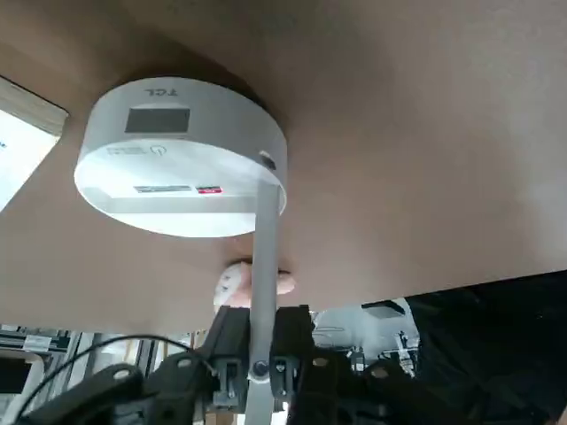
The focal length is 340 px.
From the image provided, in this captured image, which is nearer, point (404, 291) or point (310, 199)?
point (310, 199)

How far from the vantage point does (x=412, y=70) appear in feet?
0.573

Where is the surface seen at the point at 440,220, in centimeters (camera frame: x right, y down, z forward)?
(14.2, 0.4, 31.5)

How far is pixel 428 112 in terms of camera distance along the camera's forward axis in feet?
0.657

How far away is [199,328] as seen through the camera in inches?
30.43

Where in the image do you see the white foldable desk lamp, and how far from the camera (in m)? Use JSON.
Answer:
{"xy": [182, 158], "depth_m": 0.168}

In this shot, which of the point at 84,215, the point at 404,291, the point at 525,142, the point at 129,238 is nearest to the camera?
the point at 525,142

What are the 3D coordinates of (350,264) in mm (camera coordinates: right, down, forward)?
(77, 58, 415)

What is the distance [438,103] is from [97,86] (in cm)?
18.9

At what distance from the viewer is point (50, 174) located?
0.258 m

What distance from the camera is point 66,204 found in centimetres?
29.8

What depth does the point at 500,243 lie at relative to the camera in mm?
359

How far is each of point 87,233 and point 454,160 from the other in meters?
0.342

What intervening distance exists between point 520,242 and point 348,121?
10.59 inches

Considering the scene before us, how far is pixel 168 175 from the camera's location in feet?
0.603

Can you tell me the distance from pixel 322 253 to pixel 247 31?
27.0cm

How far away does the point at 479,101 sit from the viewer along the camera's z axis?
0.629ft

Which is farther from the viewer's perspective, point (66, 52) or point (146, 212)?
point (146, 212)
